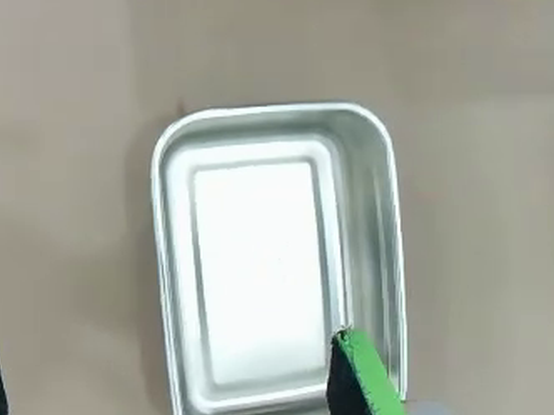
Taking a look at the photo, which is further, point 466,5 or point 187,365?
point 466,5

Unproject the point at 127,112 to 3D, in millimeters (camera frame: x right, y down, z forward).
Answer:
(-85, -55, 338)

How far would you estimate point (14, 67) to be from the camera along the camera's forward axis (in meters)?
0.320

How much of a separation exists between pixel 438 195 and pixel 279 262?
11.4 cm

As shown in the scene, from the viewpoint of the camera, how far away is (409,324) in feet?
1.269

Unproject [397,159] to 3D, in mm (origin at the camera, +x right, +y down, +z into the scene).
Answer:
(77, -30, 380)

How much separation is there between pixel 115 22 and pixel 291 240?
16.7 cm

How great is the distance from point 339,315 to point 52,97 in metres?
0.218

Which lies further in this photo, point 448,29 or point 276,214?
point 448,29

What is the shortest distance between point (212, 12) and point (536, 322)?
31.3cm

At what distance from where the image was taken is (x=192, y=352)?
1.151 ft

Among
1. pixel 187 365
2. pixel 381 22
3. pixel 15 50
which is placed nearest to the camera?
pixel 15 50

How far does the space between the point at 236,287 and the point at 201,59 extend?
0.449 ft

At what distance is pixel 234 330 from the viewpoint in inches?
14.05

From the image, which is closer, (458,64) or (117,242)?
(117,242)

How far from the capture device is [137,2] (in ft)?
1.106

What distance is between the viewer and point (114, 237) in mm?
338

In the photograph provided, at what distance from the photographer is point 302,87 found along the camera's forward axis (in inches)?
14.30

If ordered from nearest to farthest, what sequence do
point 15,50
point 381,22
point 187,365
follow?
1. point 15,50
2. point 187,365
3. point 381,22

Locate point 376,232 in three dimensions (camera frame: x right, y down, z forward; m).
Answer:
(0.058, 0.015, 0.352)

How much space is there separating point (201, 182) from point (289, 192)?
54 mm

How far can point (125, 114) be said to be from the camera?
338 millimetres

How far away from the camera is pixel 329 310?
1.220 ft
